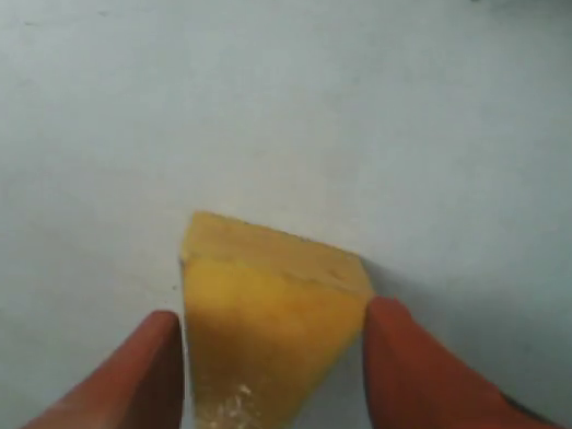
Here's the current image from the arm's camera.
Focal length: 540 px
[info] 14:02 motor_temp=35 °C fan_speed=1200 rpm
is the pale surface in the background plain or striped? mostly plain
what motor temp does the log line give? 35 °C
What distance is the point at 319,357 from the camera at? around 5.1 inches
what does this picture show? a yellow wedge-shaped chunk between two dark gripper fingertips, over a pale grey surface.
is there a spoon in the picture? no, there isn't
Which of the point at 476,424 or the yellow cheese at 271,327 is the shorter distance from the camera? the point at 476,424
